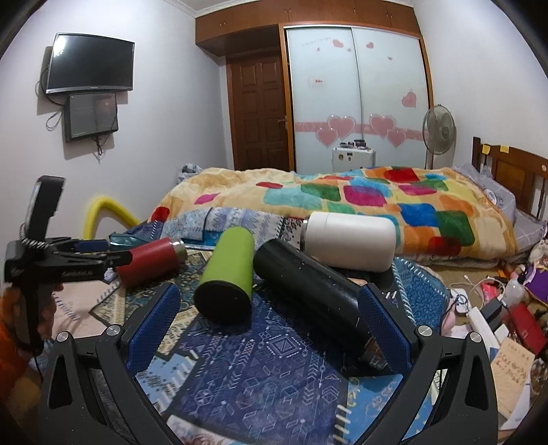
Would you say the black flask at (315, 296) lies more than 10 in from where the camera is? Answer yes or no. No.
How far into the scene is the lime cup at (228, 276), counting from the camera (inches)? 8.6 in.
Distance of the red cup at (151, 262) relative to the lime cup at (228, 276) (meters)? 0.165 m.
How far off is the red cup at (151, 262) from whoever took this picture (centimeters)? 29.9 cm.
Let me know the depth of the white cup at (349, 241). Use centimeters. 27.0 cm.
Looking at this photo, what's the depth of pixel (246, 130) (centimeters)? 265.8 cm.
